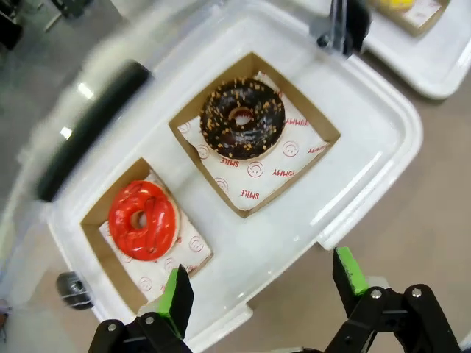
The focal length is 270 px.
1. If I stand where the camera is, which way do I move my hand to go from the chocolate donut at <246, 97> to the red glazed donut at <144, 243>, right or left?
left
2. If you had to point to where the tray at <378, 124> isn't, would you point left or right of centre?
left
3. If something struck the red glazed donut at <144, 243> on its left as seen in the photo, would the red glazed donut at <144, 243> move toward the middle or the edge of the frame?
the middle
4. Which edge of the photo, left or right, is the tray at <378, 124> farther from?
left
